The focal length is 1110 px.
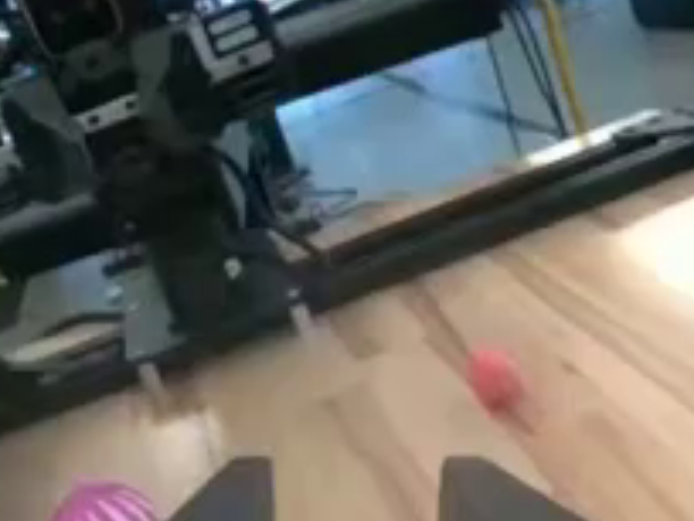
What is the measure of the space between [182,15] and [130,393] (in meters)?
0.27

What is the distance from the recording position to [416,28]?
43.65 inches

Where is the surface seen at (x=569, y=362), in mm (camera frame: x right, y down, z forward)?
(111, 52, 566)

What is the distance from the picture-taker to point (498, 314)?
0.65 meters

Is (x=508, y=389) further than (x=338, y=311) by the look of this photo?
No

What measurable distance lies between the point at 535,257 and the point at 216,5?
0.892 ft

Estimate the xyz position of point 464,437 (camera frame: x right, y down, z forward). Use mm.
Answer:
(55, 84, 527)

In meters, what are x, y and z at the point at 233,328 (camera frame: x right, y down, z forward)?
(-0.076, 0.045, 0.724)

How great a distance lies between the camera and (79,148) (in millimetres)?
531

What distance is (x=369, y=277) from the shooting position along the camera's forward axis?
29.65 inches

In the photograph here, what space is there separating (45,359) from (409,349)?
27.5 cm

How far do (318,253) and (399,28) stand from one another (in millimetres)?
392

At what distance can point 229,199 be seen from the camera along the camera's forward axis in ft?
2.44

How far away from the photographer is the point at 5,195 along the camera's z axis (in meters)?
0.57

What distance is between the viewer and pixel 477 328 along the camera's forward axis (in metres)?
0.64

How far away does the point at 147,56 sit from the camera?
542mm

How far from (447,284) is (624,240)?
0.372 feet

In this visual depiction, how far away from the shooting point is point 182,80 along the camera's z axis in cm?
54.9

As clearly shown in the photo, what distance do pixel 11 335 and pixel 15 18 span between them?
1.148 feet
